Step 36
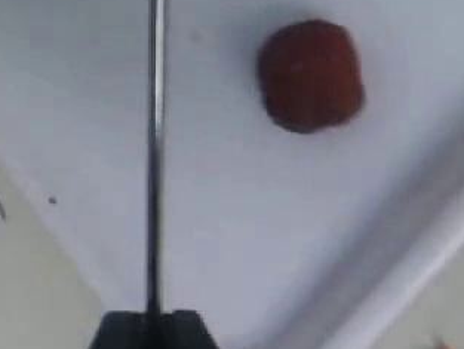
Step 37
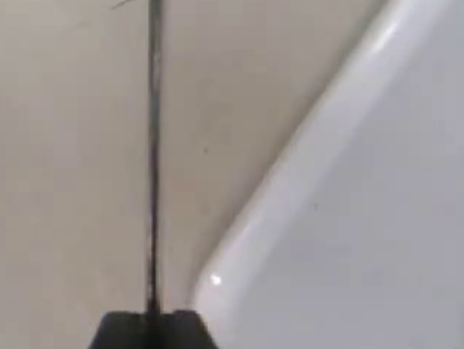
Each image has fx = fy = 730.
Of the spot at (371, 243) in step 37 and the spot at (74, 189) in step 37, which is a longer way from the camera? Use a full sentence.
Seen from the camera, of the spot at (371, 243) in step 37 and the spot at (74, 189) in step 37 the further one is the spot at (74, 189) in step 37.

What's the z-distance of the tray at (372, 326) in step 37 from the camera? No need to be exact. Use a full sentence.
From where the picture was taken, the tray at (372, 326) in step 37 is about 26 cm away.

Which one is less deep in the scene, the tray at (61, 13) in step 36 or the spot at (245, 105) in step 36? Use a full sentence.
Of the tray at (61, 13) in step 36 and the spot at (245, 105) in step 36, nearest the camera position is the spot at (245, 105) in step 36.

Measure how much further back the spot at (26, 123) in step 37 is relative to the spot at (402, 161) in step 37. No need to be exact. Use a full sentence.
The depth gap between the spot at (402, 161) in step 37 and the farther spot at (26, 123) in step 37 is 25 cm.

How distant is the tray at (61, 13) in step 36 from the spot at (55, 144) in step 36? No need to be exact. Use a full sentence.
The direct distance between the spot at (55, 144) in step 36 and the tray at (61, 13) in step 36 works out to 4 cm.

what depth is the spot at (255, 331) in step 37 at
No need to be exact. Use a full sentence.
Measured from the camera, the spot at (255, 331) in step 37 is 30 cm away.

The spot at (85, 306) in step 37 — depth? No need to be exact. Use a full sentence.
The distance from the camera to the spot at (85, 306) in step 37 comes out to 40 cm.

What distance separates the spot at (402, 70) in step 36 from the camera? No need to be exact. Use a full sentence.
From the lens, the spot at (402, 70) in step 36 is about 18 cm away.

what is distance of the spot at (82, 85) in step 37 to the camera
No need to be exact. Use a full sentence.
The spot at (82, 85) in step 37 sits 48 cm from the camera.

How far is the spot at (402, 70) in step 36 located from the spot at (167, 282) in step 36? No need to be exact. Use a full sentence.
The spot at (402, 70) in step 36 and the spot at (167, 282) in step 36 are 9 cm apart.

